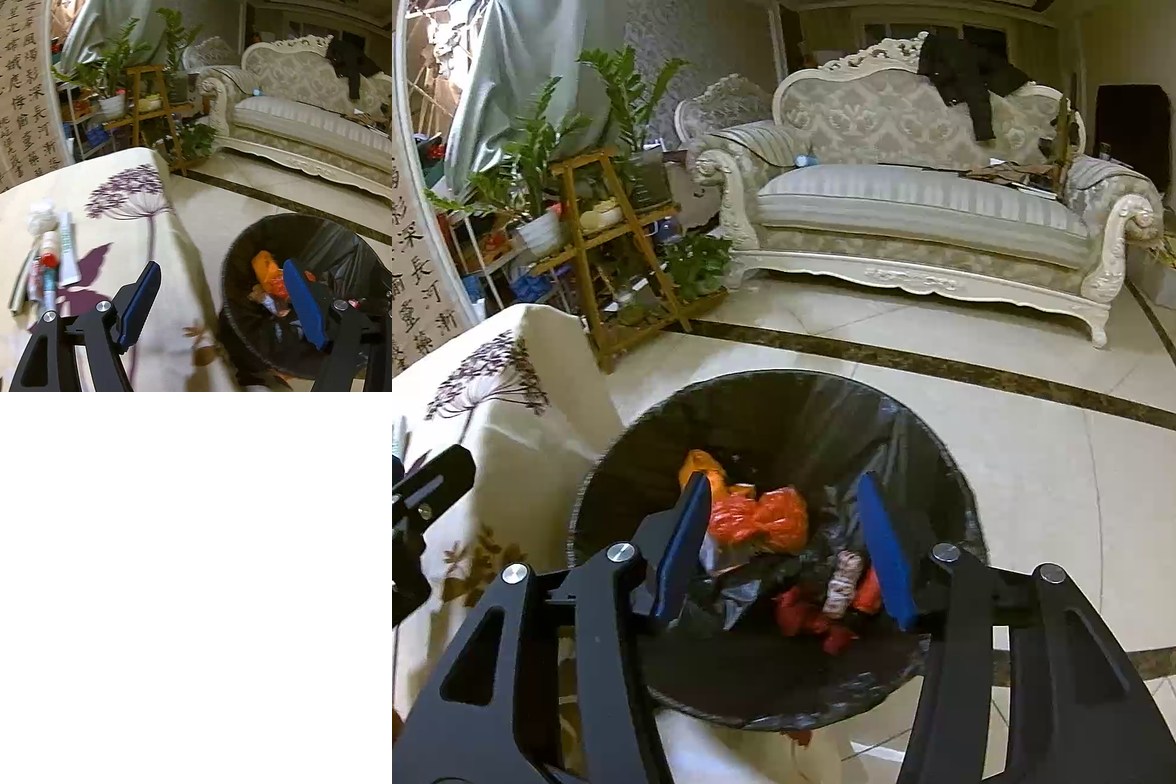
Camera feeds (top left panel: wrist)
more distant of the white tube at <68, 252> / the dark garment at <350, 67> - The dark garment.
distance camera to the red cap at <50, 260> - 167 millimeters.
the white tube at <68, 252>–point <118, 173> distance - 159 millimeters.
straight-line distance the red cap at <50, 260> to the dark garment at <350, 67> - 2133 millimeters.
